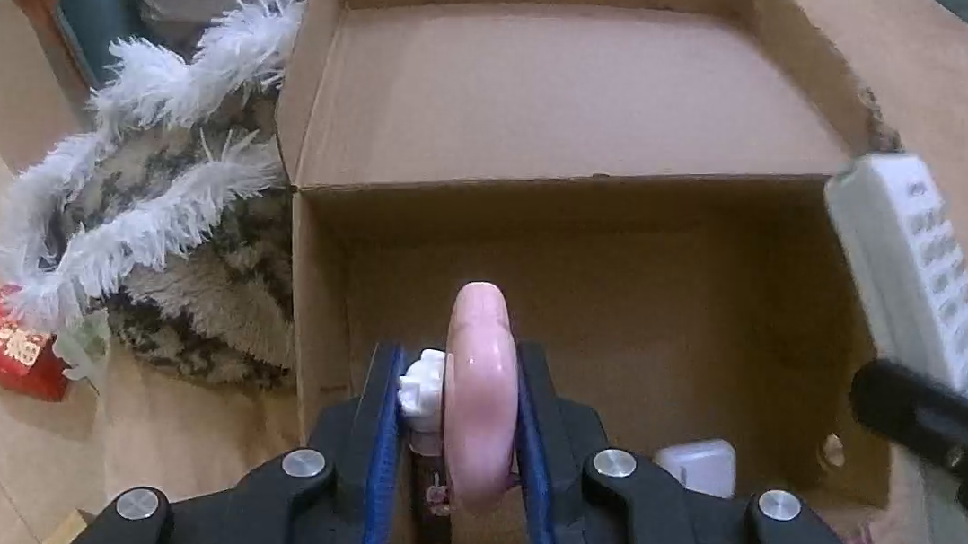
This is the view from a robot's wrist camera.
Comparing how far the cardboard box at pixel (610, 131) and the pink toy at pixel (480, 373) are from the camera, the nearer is the pink toy.
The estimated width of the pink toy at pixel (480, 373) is 0.5 in.
